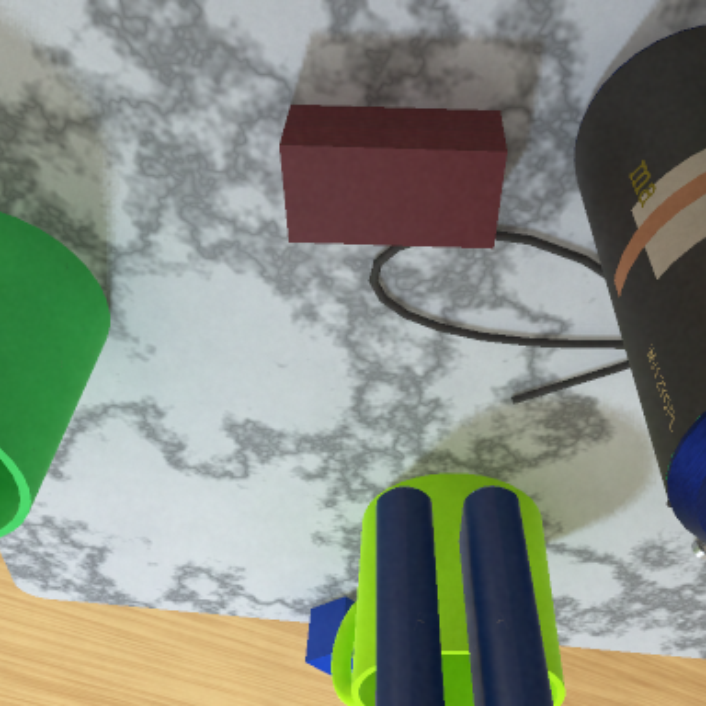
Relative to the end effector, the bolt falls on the right.
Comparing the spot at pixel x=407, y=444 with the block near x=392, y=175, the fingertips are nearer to the block near x=392, y=175.
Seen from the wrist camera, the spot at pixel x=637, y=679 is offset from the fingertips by 155 mm to the right.
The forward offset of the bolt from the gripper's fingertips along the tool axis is 126 mm.
